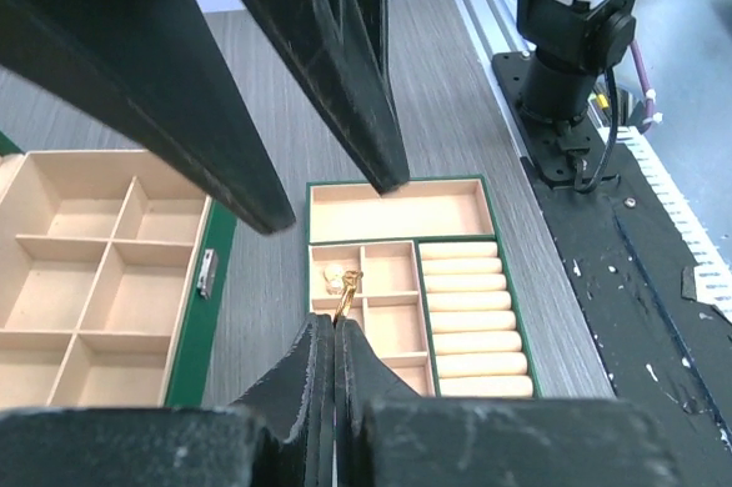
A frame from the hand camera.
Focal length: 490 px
lateral correction for the box seen at x=435, y=307:
Right
gripper approach distance the box seen at x=435, y=307:
126 mm
